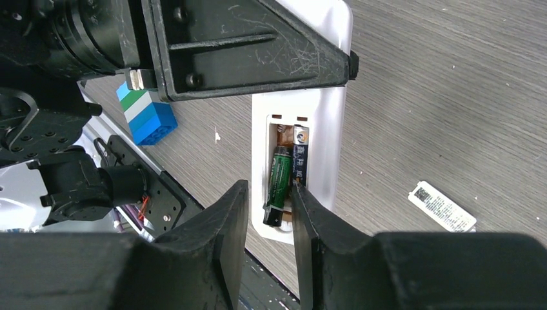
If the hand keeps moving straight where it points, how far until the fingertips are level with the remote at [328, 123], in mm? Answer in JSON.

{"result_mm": 17}

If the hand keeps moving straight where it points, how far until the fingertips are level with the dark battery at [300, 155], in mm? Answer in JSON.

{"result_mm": 9}

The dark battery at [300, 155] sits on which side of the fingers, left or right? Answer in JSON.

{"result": "right"}

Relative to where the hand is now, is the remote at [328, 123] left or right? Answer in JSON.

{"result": "right"}

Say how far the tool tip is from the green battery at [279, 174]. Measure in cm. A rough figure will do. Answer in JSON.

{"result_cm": 1}

